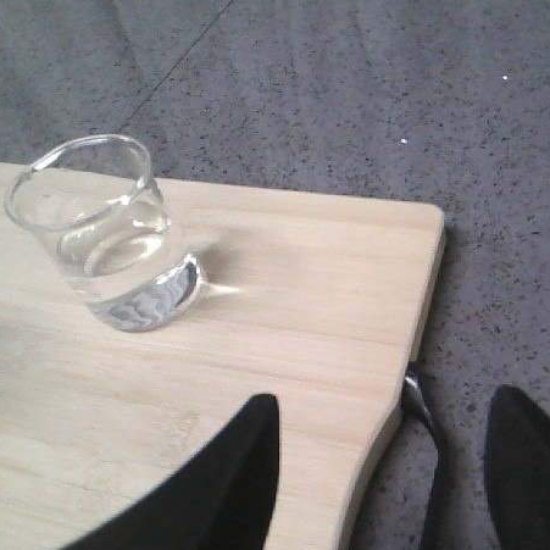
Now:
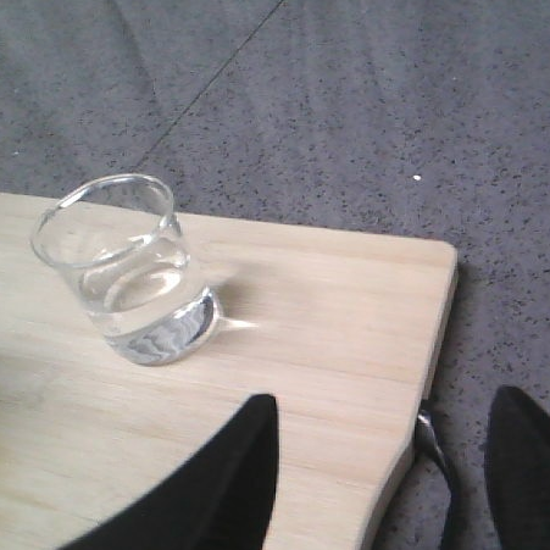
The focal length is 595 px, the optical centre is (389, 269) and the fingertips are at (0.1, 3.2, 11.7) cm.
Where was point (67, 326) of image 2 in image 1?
[47, 293]
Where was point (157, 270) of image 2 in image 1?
[138, 235]
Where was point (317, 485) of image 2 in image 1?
[305, 448]
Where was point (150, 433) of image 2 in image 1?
[134, 399]
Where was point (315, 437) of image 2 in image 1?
[301, 400]
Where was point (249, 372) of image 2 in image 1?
[233, 337]
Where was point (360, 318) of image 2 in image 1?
[346, 282]
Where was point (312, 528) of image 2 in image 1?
[301, 490]
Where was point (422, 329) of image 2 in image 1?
[409, 292]
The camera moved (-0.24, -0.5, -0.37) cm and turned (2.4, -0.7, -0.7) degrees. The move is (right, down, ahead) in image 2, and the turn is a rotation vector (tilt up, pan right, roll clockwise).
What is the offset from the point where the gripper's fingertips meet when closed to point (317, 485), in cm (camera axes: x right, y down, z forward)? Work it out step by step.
Same point in image 1: (305, 448)
Lens distortion: small
With the camera's turn undone = (305, 448) rotated by (-2.4, 0.7, 0.7) degrees = (309, 474)
Disparity in y = 474 − 485 = -11 px
Pixels from centre = 474 − 269 = 205 px
Depth = (focal length × move down − pixels from centre × move ahead) ÷ disparity = (595 × (-0.5) − 205 × (-0.37)) ÷ (-11) = (-297.5 − (-75.85)) ÷ (-11) = -221.65 ÷ (-11) = 20.2 cm
Right of the camera = (x − centre x) × depth ÷ focal length = (317 − 389) × 20.2 ÷ 595 = -2.4 cm
Down from the camera = (y − centre y) × depth ÷ focal length = (485 − 269) × 20.2 ÷ 595 = 7.3 cm
Offset = (right, down, depth) − fingertips = (-2.4, 7.3, 20.2) − (0.1, 3.2, 11.7) = (-2.5, 4.1, 8.5) cm
Is that point where the fingertips would close? no
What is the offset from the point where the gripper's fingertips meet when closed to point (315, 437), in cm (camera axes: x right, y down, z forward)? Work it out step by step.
Same point in image 1: (301, 400)
Lens distortion: small
With the camera's turn undone = (301, 400) rotated by (-2.4, 0.7, 0.7) degrees = (306, 425)
Disparity in y = 425 − 437 = -12 px
Pixels from centre = 425 − 269 = 156 px
Depth = (focal length × move down − pixels from centre × move ahead) ÷ disparity = (595 × (-0.5) − 156 × (-0.37)) ÷ (-12) = (-297.5 − (-57.72)) ÷ (-12) = -239.78 ÷ (-12) = 20.0 cm
Right of the camera = (x − centre x) × depth ÷ focal length = (315 − 389) × 20.0 ÷ 595 = -2.5 cm
Down from the camera = (y − centre y) × depth ÷ focal length = (437 − 269) × 20.0 ÷ 595 = 5.6 cm
Offset = (right, down, depth) − fingertips = (-2.5, 5.6, 20.0) − (0.1, 3.2, 11.7) = (-2.6, 2.4, 8.3) cm
Is that point where the fingertips would close? no
